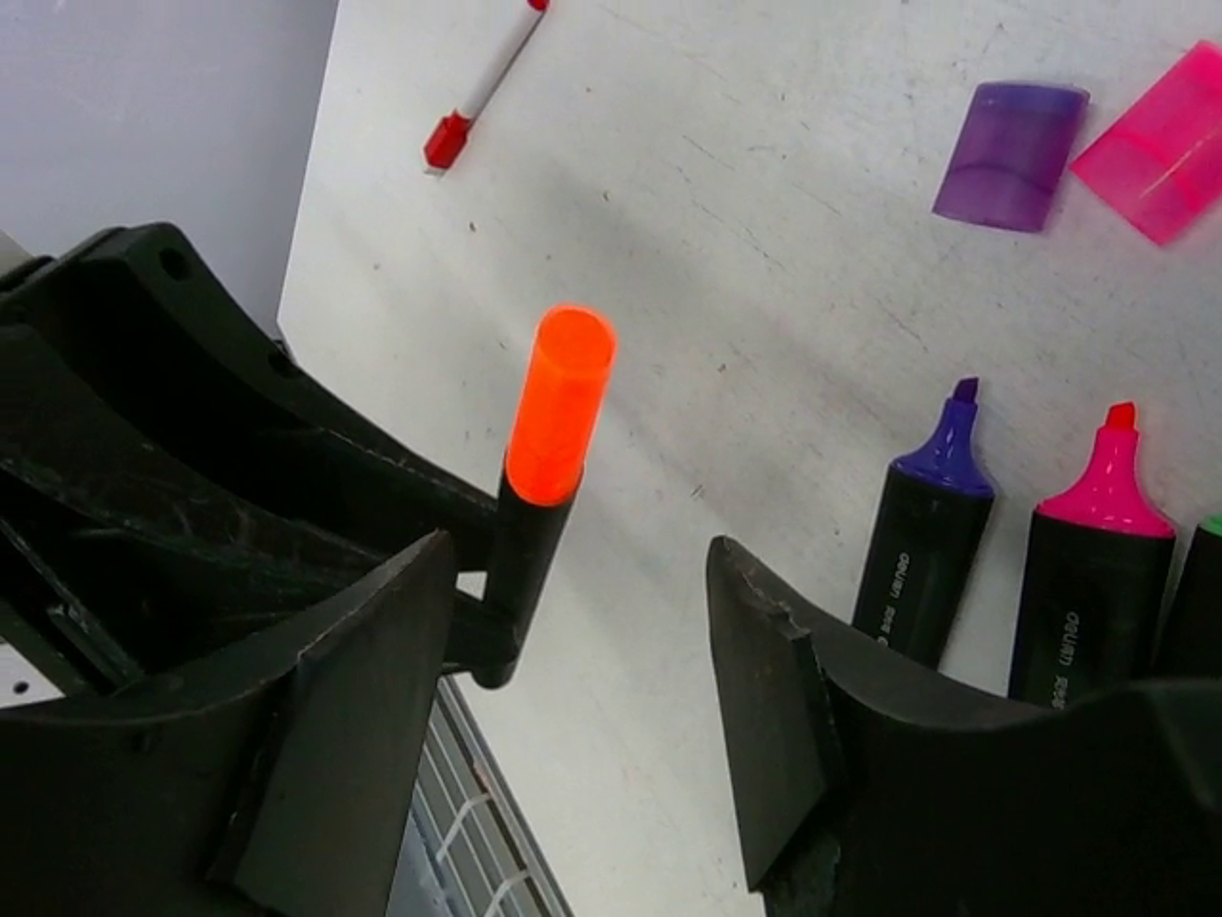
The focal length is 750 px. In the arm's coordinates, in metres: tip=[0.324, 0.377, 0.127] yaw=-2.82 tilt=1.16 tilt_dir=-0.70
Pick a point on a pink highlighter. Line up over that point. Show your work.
Pink highlighter: at (1100, 545)
Spot straight below the gripper: (869, 530)
Gap right in the image ≈ 0.065 m
Gap up in the image ≈ 0.001 m
Image right, in the arm's axes = (cos(yaw), sin(yaw)) = (cos(-2.82), sin(-2.82)) = (-0.949, -0.316)
Image up, in the arm's axes = (-sin(yaw), cos(yaw)) = (0.316, -0.949)
Move = gap right × image right + gap up × image up = 0.065 × (-0.949, -0.316) + 0.001 × (0.316, -0.949) = (-0.061, -0.021) m
Target = tip + move = (0.324, 0.377) + (-0.061, -0.021) = (0.263, 0.356) m
Distance to move = √((-0.061)² + (-0.021)²) = 0.065 m
Lined up already (within 0.02 m)? 0.065 ≥ 0.02, so no
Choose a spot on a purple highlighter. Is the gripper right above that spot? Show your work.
Purple highlighter: at (1020, 128)
Spot straight below the gripper: (869, 530)
Gap right in the image ≈ 0.050 m
Gap up in the image ≈ 0.095 m
Image right, in the arm's axes = (cos(yaw), sin(yaw)) = (cos(-2.82), sin(-2.82)) = (-0.949, -0.316)
Image up, in the arm's axes = (-sin(yaw), cos(yaw)) = (0.316, -0.949)
Move = gap right × image right + gap up × image up = 0.050 × (-0.949, -0.316) + 0.095 × (0.316, -0.949) = (-0.017, -0.106) m
Target = tip + move = (0.324, 0.377) + (-0.017, -0.106) = (0.307, 0.271) m
Distance to move = √((-0.017)² + (-0.106)²) = 0.107 m
Lined up (within 0.02 m)? 0.107 ≥ 0.02, so no
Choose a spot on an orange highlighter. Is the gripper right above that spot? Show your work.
Orange highlighter: at (575, 339)
Spot straight below the gripper: (869, 530)
Gap right in the image ≈ 0.005 m (measured in the arm's xy plane; from this camera angle, the point appears left of the landing spot)
Gap up in the image ≈ 0.040 m
Image right, in the arm's axes = (cos(yaw), sin(yaw)) = (cos(-2.82), sin(-2.82)) = (-0.949, -0.316)
Image up, in the arm's axes = (-sin(yaw), cos(yaw)) = (0.316, -0.949)
Move = gap right × image right + gap up × image up = 0.005 × (-0.949, -0.316) + 0.040 × (0.316, -0.949) = (0.008, -0.040) m
Target = tip + move = (0.324, 0.377) + (0.008, -0.040) = (0.332, 0.337) m
Distance to move = √(0.008² + (-0.040)²) = 0.041 m
Lined up (within 0.02 m)? 0.041 ≥ 0.02, so no
